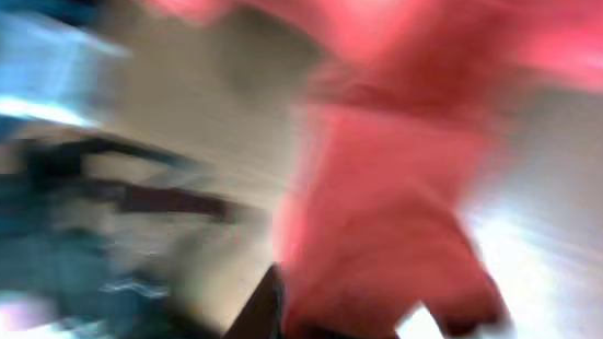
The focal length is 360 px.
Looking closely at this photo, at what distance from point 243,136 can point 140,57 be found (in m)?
0.173

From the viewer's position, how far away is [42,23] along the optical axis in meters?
0.348

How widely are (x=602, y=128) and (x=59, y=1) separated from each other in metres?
0.465

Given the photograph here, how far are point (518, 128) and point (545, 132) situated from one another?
0.051 ft

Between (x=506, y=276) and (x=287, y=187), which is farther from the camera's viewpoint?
(x=287, y=187)

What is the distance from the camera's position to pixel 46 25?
1.152 feet

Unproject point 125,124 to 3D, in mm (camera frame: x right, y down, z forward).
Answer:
(-223, -58, 448)

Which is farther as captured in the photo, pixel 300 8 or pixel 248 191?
pixel 248 191

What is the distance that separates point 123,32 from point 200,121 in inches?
6.05

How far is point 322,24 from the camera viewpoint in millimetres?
280

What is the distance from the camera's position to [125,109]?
0.443 meters

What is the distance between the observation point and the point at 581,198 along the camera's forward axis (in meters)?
0.220

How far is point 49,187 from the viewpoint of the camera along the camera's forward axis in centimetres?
17.9

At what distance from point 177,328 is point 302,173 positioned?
0.282 meters

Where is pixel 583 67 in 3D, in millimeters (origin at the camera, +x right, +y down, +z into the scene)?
(167, -60, 204)

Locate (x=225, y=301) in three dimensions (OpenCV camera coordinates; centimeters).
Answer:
(-8.6, 15.0, 40.9)

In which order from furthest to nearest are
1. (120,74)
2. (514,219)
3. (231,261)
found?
(120,74), (231,261), (514,219)

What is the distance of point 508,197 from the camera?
24.1cm

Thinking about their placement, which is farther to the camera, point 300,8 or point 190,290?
point 190,290

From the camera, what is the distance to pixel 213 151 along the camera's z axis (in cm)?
37.7

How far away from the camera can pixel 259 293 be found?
0.245ft

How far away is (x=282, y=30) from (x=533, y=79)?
0.643ft

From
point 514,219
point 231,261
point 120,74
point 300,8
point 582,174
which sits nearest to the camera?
point 582,174
